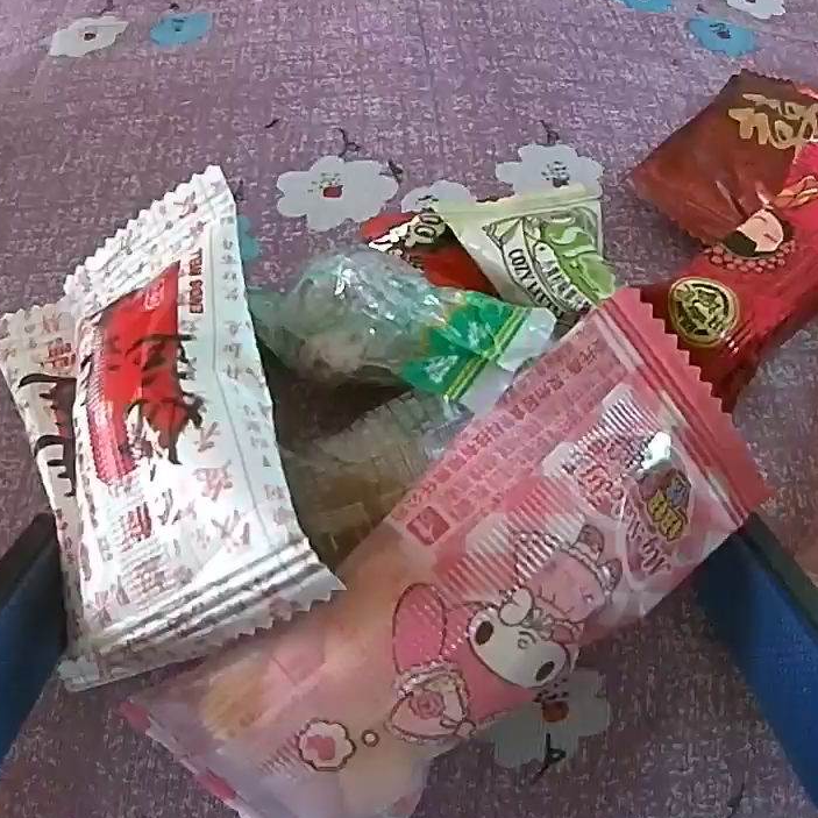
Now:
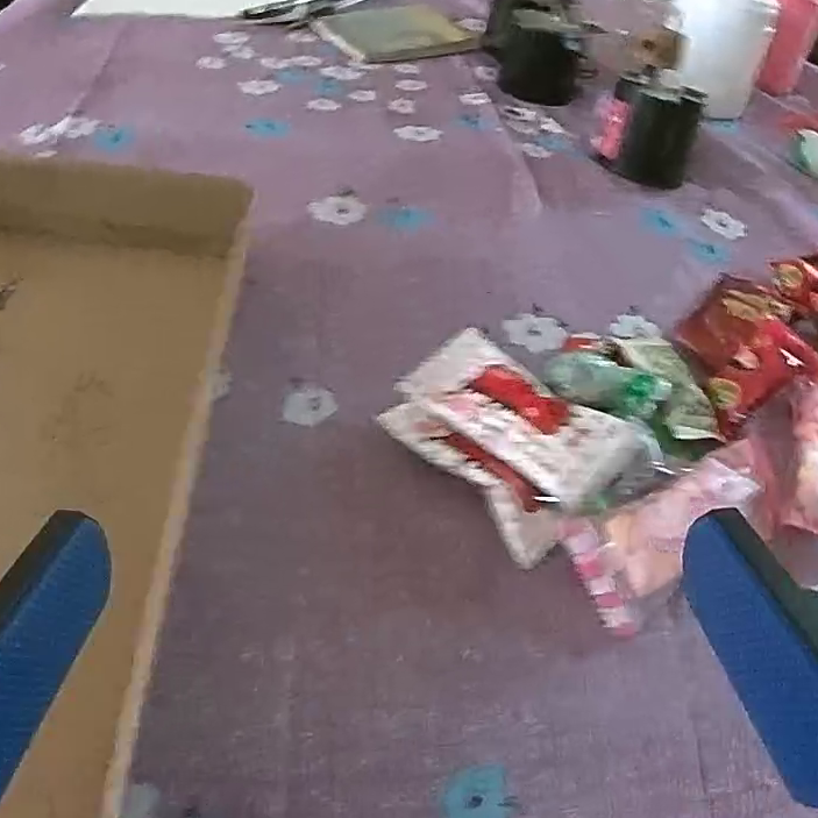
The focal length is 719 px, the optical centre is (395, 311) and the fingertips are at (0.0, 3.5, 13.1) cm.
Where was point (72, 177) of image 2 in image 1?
out of view
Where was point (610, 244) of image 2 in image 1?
[532, 30]
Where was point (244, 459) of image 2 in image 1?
out of view
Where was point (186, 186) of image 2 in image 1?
out of view
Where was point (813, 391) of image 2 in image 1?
out of view
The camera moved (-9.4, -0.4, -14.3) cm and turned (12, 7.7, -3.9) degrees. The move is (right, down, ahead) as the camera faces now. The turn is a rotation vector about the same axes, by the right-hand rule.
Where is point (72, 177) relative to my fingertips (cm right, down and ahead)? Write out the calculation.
In image 1: out of view, so can't triangulate
Depth by eye ≈ 28.1 cm
Right of the camera ≈ -13.8 cm
Down from the camera ≈ -5.7 cm
Offset = (right, down, depth) - fingertips = (-13.8, -5.7, 28.1) - (0.0, 3.5, 13.1) = (-13.8, -9.2, 15.0) cm
Between the fingers? no
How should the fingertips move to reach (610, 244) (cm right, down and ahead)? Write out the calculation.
In image 1: (532, 30)
Lens distortion: noticeable, but triangulation still works here
Without the rotation = (532, 30) rotated by (-12, -7.7, 3.9) degrees = (441, 202)
Shift in x = 441 - 610 = -169 px
Pixels from centre = 441 - 395 = 46 px
Depth = (focal length · move right - pixels from centre · move ahead) / shift = (719 · (-9.4) - 46 · (-14.3)) / (-169) = (-6758.6 - (-657.8)) / (-169) = -6100.8 / (-169) = 36.1 cm
Right of the camera ≈ 11.1 cm
Down from the camera ≈ -3.5 cm
Offset = (right, down, depth) - fingertips = (11.1, -3.5, 36.1) - (0.0, 3.5, 13.1) = (11.1, -7.0, 23.0) cm
Between the fingers? no
